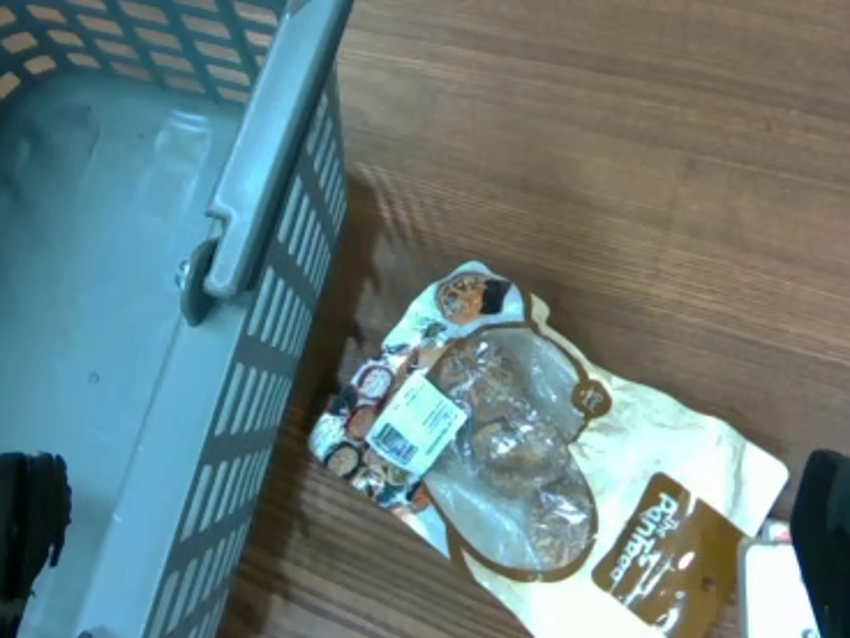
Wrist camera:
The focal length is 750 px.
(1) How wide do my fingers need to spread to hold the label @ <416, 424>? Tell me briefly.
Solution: Probably around 1.6 inches.
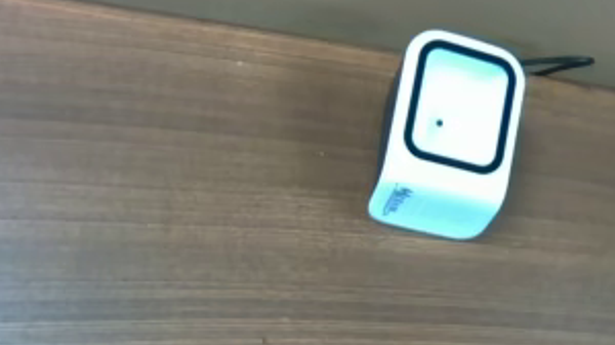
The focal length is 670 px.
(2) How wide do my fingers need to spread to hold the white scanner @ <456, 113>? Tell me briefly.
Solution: Probably around 3.5 inches.
